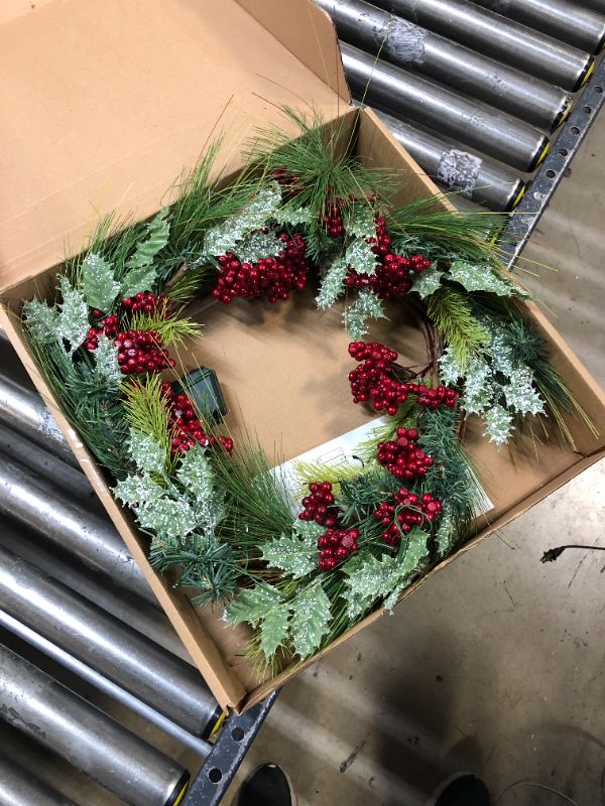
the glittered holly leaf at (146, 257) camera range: 1004 millimetres
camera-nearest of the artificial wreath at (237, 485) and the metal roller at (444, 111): the artificial wreath
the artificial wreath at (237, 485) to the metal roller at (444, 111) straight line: 580 millimetres
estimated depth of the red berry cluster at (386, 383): 1002 millimetres
